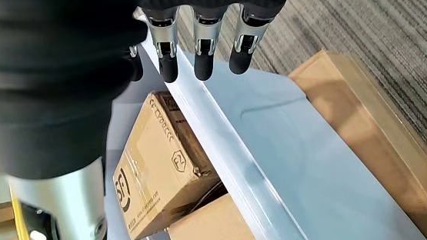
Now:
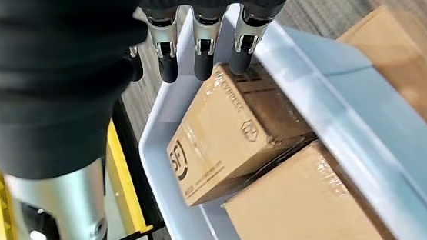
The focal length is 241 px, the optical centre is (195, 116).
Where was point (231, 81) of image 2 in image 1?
[163, 110]
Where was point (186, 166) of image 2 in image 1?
[129, 197]
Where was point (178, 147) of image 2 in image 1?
[122, 176]
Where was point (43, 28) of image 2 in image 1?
on the gripper
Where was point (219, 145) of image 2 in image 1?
[155, 175]
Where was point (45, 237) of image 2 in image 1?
on the gripper
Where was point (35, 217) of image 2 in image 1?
on the gripper
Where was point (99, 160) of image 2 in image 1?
on the gripper
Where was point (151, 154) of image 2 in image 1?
hidden
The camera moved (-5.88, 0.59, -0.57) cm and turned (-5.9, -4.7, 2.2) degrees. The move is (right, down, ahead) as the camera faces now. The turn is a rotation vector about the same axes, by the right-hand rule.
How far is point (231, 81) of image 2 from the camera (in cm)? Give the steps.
In image 1: (163, 110)
Lens distortion: small
With the camera's turn undone = (163, 110) rotated by (5.9, 4.7, -2.2) degrees = (182, 86)
Shift in x = 182 - 231 = -49 px
Pixels from centre = 182 - 195 = -13 px
Depth = (focal length × move right - pixels from centre × move ahead) / shift = (241 × (-5.88) - (-13) × (-0.57)) / (-49) = (-1417.08 - 7.41) / (-49) = -1424.49 / (-49) = 29.1 cm
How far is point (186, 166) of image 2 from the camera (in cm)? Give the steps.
In image 1: (129, 197)
Lens distortion: small
With the camera's turn undone = (129, 197) rotated by (5.9, 4.7, -2.2) degrees = (154, 171)
Shift in x = 154 - 186 = -32 px
Pixels from centre = 154 - 195 = -41 px
Depth = (focal length × move right - pixels from centre × move ahead) / shift = (241 × (-5.88) - (-41) × (-0.57)) / (-32) = (-1417.08 - 23.37) / (-32) = -1440.45 / (-32) = 45.0 cm
